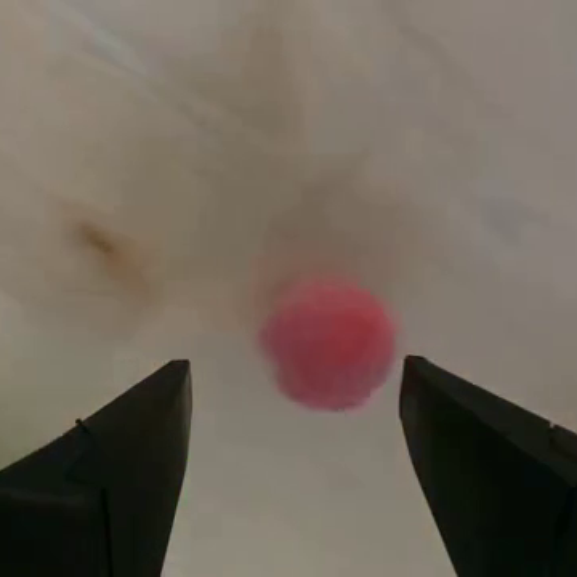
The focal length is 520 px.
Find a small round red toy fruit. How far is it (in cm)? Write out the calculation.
Position in the image: (330, 340)
Endpoints: (298, 403), (357, 285)
Size in pixels = √((357 - 298)² + (403 - 285)²) = 132 px
Physical size ≈ 3.7 cm
Depth = focal length · physical size / size in pixels = 520 · 3.7 / 132 = 14.6 cm
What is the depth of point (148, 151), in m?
0.121
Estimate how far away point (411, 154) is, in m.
0.125
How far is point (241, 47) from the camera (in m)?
0.115
